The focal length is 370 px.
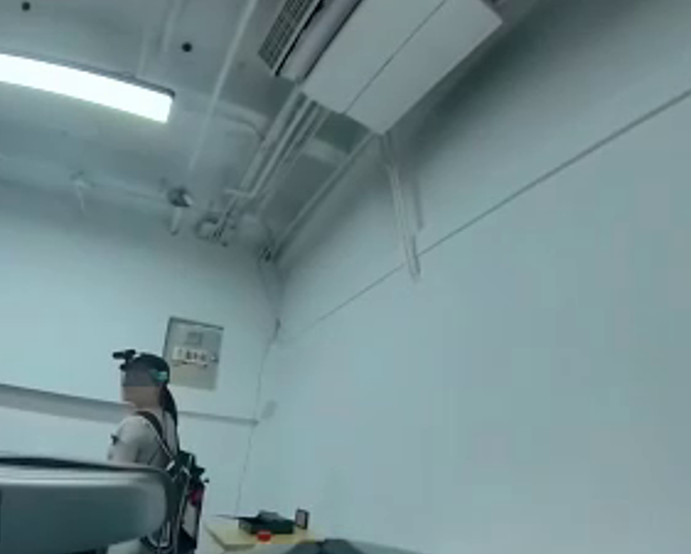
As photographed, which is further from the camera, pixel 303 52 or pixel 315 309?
pixel 315 309

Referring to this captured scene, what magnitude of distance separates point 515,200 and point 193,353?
256.5 centimetres

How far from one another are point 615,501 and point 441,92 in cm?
213.2

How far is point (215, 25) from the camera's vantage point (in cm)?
207.3

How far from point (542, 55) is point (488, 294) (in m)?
1.108

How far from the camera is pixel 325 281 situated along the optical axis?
8.715ft

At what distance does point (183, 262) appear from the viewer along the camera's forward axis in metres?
3.115

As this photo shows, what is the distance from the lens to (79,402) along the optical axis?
2.270 meters

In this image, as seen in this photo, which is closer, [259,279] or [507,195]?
[507,195]

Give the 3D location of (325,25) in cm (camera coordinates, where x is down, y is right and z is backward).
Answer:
(-117.0, -7.7, -162.1)

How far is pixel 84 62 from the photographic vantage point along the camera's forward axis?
6.971 ft

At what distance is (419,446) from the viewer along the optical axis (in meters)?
1.458

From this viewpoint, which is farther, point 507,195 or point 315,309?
point 315,309

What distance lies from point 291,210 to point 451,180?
1704 millimetres

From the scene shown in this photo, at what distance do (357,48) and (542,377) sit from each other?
160.2 centimetres

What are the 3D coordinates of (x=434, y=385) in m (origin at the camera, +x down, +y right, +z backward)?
(0.451, 0.382, -1.510)

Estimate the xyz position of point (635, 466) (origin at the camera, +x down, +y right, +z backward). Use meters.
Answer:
(0.462, 0.785, -0.765)

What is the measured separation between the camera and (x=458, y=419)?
1.341m

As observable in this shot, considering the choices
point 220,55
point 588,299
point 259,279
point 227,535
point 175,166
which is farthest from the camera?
point 259,279

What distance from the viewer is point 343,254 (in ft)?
8.349

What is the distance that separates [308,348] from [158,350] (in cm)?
123.9

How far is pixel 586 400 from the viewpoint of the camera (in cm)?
95.8

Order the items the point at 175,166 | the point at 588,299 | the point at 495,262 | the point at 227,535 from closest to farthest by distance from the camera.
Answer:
1. the point at 588,299
2. the point at 495,262
3. the point at 227,535
4. the point at 175,166
